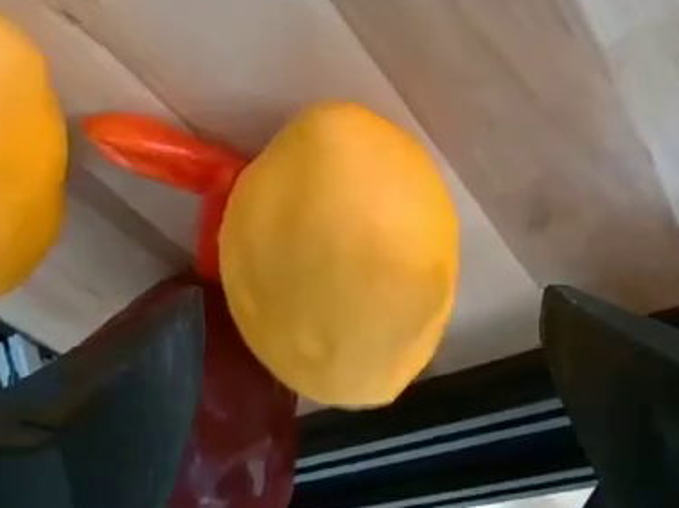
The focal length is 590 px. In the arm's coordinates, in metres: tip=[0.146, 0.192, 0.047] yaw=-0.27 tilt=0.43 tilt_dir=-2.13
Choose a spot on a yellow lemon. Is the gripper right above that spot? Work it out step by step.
Yellow lemon: pixel (336, 254)
Spot straight below the gripper: (392, 246)
Gap right in the image ≈ -0.011 m
Gap up in the image ≈ 0.000 m
Image right, in the arm's axes = (cos(yaw), sin(yaw)) = (cos(-0.27), sin(-0.27)) = (0.964, -0.267)
Image up, in the arm's axes = (-sin(yaw), cos(yaw)) = (0.267, 0.964)
Move = gap right * image right + gap up * image up = -0.011 * (0.964, -0.267) + 0.000 * (0.267, 0.964) = (-0.011, 0.003) m
New position = tip + move = (0.146, 0.192) + (-0.011, 0.003) = (0.135, 0.195) m
Length of the move = sqrt((-0.011)^2 + 0.003^2) = 0.011 m
Lined up (within 0.02 m)? 0.011 < 0.02, so yes
